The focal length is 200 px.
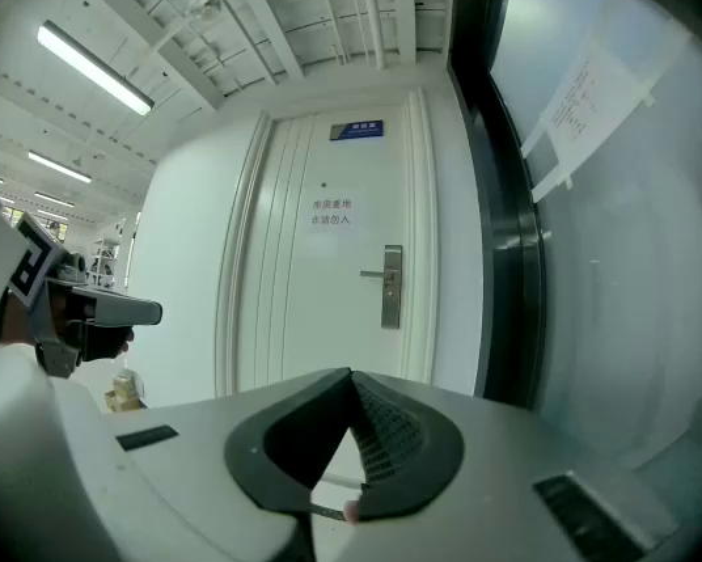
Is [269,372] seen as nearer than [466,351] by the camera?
No

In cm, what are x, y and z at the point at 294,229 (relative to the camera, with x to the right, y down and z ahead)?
(-27.6, -24.5, 91.6)

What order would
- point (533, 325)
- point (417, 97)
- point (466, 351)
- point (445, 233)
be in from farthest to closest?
1. point (417, 97)
2. point (445, 233)
3. point (466, 351)
4. point (533, 325)

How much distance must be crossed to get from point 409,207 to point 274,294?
2.379ft

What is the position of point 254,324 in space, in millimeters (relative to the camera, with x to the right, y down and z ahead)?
(-465, 211, 898)

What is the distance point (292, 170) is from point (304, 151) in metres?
0.140

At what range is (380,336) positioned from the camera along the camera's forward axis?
78.5 centimetres

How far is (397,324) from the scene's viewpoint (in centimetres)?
77.2

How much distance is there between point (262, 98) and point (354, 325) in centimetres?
170.0

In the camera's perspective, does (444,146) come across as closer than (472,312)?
No

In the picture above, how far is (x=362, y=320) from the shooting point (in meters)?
0.806

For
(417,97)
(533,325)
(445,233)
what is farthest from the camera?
(417,97)

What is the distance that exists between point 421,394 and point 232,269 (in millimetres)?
1055

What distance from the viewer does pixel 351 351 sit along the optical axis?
2.622 ft

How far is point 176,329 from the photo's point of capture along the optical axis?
3.154 feet

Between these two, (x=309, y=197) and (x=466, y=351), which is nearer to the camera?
(x=466, y=351)

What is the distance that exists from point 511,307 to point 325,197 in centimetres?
92.6

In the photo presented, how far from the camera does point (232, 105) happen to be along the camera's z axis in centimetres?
115.0

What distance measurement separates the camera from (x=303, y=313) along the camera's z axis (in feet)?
2.816

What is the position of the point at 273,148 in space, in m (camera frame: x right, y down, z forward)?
(-0.481, -0.800, 1.020)

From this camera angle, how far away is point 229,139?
1.062 meters

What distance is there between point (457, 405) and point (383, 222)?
0.838 meters

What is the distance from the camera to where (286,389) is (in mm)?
80
